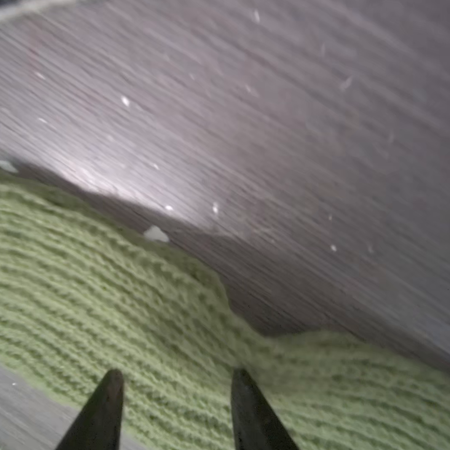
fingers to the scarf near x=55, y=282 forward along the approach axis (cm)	3.5
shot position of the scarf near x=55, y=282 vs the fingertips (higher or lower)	higher
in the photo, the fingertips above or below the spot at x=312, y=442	above
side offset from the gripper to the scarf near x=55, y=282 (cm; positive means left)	5.8
